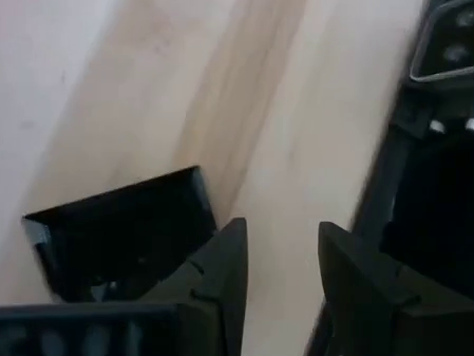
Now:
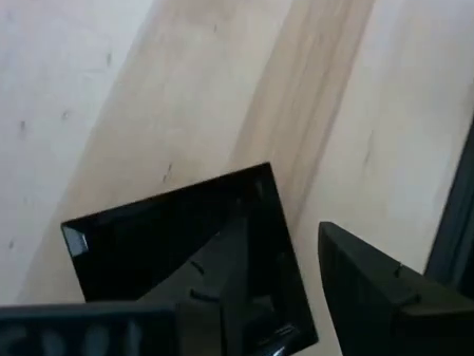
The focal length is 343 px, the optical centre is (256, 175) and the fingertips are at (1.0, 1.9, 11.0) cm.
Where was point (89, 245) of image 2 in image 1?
[51, 235]
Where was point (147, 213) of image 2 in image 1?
[100, 208]
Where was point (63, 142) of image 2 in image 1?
[25, 148]
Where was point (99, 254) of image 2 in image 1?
[61, 243]
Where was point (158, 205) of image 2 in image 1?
[110, 201]
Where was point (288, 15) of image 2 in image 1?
[222, 38]
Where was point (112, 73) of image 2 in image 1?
[66, 89]
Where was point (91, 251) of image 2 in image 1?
[53, 241]
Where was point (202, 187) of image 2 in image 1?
[145, 185]
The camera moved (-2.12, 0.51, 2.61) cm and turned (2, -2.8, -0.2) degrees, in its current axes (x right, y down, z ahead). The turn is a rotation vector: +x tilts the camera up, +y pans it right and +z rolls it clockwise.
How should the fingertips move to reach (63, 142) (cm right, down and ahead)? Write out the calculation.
In image 1: (25, 148)
Lens distortion: small
With the camera's turn undone = (25, 148) rotated by (-2, 2.8, 0.2) degrees = (49, 160)
Shift in y = 160 - 142 = 18 px
Pixels from centre = 160 - 175 = -15 px
Depth = (focal length * move down - pixels from centre * move ahead) / shift = (343 * 0.51 - (-15) * 2.61) / 18 = (174.93 - (-39.15)) / 18 = 214.08 / 18 = 11.9 cm
Right of the camera = (x - centre x) * depth / focal length = (63 - 256) * 11.9 / 343 = -6.7 cm
Down from the camera = (y - centre y) * depth / focal length = (142 - 175) * 11.9 / 343 = -1.1 cm
Offset = (right, down, depth) - fingertips = (-6.7, -1.1, 11.9) - (1.0, 1.9, 11.0) = (-7.7, -3.0, 0.9) cm
Between the fingers? no
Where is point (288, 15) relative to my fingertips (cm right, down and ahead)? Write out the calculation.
In image 1: (222, 38)
Lens distortion: small
With the camera's turn undone = (222, 38) rotated by (-2, 2.8, 0.2) degrees = (240, 52)
Shift in x = 240 - 288 = -48 px
Pixels from centre = 240 - 256 = -16 px
Depth = (focal length * move right - pixels from centre * move ahead) / shift = (343 * (-2.12) - (-16) * 2.61) / (-48) = (-727.16 - (-41.76)) / (-48) = -685.4 / (-48) = 14.3 cm
Right of the camera = (x - centre x) * depth / focal length = (288 - 256) * 14.3 / 343 = 1.3 cm
Down from the camera = (y - centre y) * depth / focal length = (15 - 175) * 14.3 / 343 = -6.7 cm
Offset = (right, down, depth) - fingertips = (1.3, -6.7, 14.3) - (1.0, 1.9, 11.0) = (0.3, -8.6, 3.3) cm
Between the fingers? no
